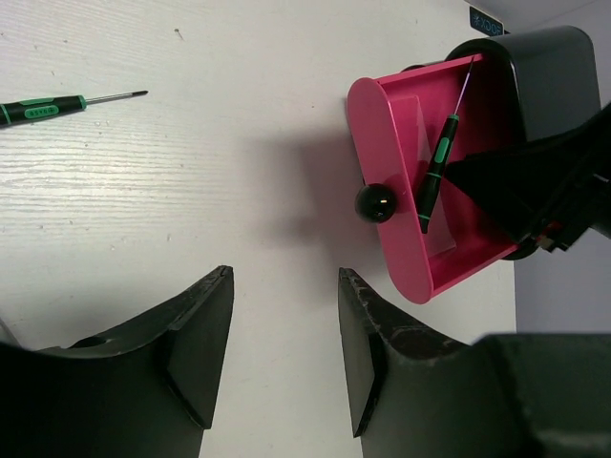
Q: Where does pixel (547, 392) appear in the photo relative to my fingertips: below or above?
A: below
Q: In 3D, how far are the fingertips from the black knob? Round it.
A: 14 cm
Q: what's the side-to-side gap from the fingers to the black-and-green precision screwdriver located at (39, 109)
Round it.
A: 17 cm left
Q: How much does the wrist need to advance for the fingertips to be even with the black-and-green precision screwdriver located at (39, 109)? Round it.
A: 14 cm
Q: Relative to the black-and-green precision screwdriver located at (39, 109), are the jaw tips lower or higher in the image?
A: lower
